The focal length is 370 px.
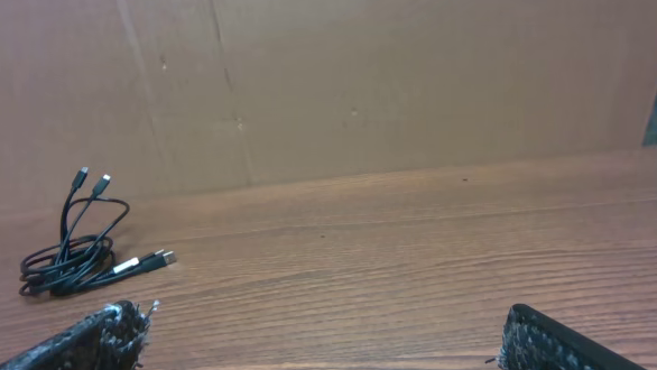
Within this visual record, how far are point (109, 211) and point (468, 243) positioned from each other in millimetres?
581

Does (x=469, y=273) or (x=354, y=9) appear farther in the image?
(x=354, y=9)

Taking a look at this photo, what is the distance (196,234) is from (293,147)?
210 mm

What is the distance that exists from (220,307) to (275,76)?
0.357m

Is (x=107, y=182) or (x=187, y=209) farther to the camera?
(x=187, y=209)

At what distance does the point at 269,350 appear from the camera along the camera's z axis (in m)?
0.316

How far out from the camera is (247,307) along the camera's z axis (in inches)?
14.48

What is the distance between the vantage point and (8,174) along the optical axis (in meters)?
0.659

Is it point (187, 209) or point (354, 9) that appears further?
point (187, 209)

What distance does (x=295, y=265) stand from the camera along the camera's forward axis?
16.62 inches

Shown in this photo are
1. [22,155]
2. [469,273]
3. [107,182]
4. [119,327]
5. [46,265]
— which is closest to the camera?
[119,327]

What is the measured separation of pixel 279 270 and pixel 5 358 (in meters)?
0.273

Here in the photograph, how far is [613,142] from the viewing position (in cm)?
58.5

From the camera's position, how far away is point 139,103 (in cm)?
59.7

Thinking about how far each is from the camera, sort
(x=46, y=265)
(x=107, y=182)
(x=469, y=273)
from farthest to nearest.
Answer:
(x=107, y=182)
(x=46, y=265)
(x=469, y=273)

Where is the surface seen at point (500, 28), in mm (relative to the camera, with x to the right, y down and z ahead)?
(250, -227, 525)

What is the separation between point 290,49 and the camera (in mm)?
553

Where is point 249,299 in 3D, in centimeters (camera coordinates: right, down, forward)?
(-8.2, 12.0, 37.8)

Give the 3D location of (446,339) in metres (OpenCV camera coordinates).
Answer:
(0.099, 0.130, 0.303)

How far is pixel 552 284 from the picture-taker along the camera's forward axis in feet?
1.125

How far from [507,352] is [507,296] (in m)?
0.276

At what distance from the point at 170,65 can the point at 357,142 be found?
320mm

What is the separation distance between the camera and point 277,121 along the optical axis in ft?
1.963
